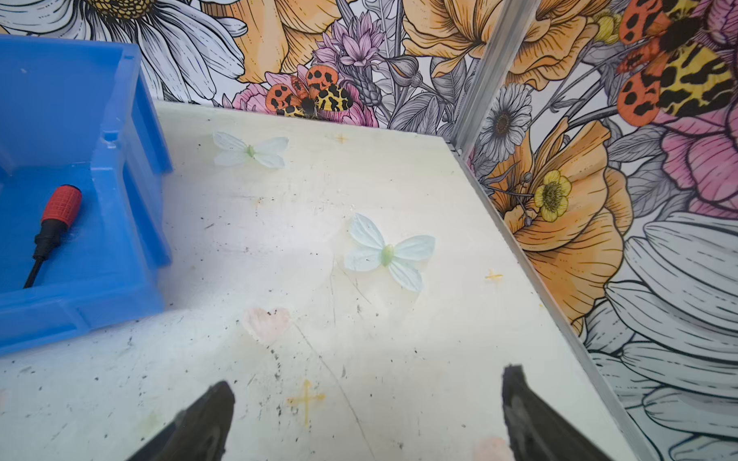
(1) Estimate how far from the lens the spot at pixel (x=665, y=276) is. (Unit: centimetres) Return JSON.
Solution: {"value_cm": 25.9}
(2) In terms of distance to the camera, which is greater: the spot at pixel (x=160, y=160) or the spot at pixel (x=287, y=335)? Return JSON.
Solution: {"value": "spot at pixel (x=160, y=160)"}
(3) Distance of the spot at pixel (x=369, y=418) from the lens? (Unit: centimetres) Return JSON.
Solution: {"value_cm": 19.2}
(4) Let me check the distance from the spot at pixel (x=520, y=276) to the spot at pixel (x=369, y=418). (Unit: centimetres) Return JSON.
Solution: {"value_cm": 23.2}
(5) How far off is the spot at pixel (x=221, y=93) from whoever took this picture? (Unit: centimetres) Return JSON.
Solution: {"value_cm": 48.0}
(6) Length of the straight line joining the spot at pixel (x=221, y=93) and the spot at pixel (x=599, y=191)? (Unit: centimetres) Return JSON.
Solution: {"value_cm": 58.0}
